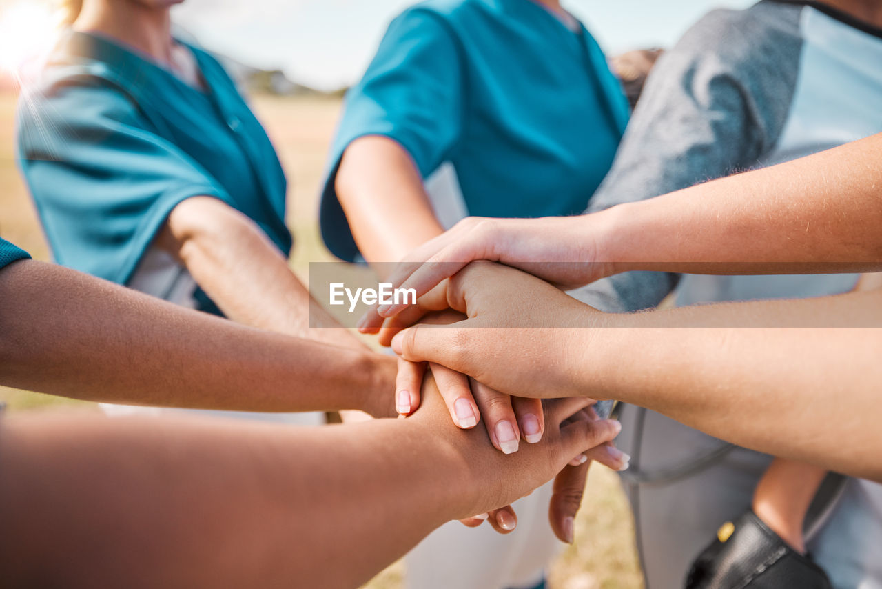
What's the z-distance of the blue t-shirt located at (137,154) from the camera? Reply in plain English. The blue t-shirt located at (137,154) is at a depth of 0.676 metres.
